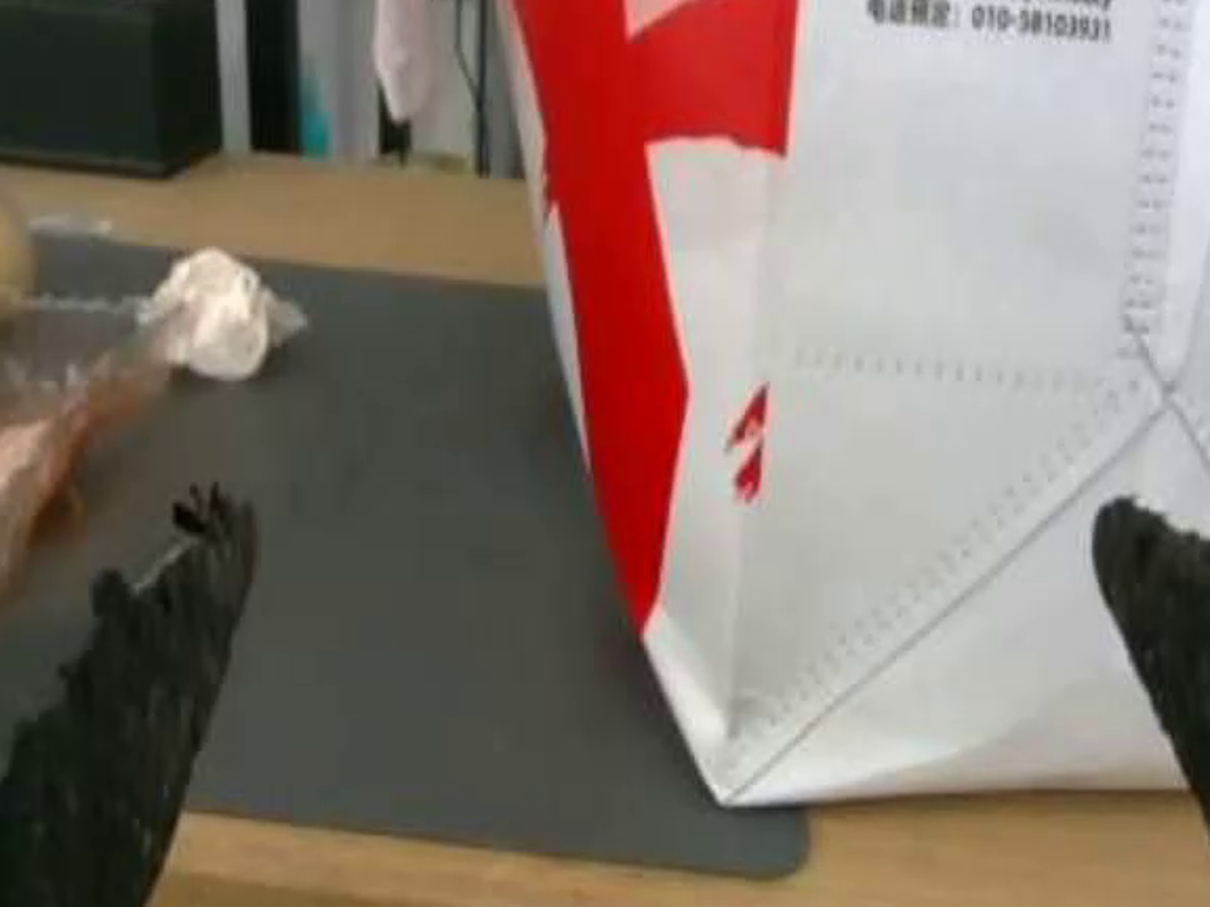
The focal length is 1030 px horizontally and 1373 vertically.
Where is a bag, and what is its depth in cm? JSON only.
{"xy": [1025, 150], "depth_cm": 23.2}
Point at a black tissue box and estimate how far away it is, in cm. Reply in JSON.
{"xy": [7, 72], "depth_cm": 74.0}
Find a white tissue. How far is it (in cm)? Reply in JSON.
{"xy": [217, 318], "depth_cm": 47.4}
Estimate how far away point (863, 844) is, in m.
0.277
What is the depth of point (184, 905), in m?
0.255
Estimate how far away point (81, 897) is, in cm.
8.7
